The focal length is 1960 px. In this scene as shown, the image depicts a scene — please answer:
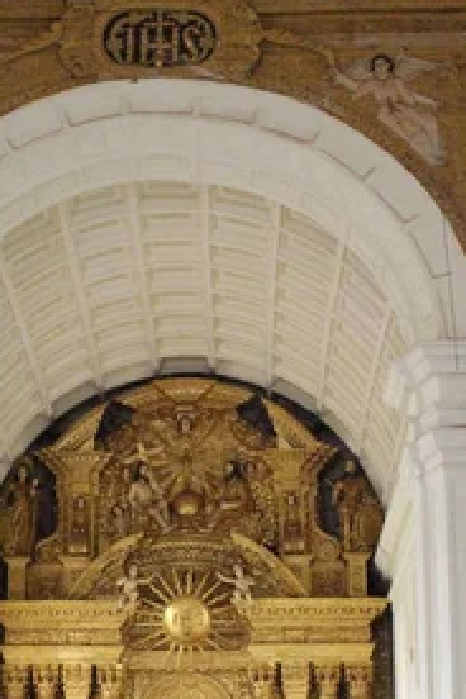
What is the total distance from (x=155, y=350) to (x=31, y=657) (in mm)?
5075

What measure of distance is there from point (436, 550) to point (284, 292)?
6844mm

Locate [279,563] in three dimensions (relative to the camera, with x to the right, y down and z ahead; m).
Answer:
(0.72, 3.28, 29.96)

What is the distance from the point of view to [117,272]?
2703 centimetres

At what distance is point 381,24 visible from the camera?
22.4 m

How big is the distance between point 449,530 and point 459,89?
506cm

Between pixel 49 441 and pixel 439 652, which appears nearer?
pixel 439 652

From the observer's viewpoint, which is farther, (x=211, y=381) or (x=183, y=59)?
(x=211, y=381)

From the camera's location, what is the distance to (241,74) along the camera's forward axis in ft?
72.8

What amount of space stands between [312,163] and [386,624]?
32.8ft

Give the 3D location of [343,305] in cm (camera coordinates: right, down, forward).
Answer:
(144, -58, 2582)

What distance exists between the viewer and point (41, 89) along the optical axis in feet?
72.9

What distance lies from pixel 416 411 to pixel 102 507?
996 centimetres

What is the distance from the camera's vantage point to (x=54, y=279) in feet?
87.0

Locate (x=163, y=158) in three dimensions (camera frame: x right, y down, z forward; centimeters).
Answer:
(-83, -225, 2328)

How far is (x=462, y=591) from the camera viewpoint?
20337 mm

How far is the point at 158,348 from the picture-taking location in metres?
30.2

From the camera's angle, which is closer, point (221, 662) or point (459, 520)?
point (459, 520)

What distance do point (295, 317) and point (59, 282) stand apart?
338 centimetres

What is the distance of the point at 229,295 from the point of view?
91.7 ft

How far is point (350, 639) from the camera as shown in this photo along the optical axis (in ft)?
97.0
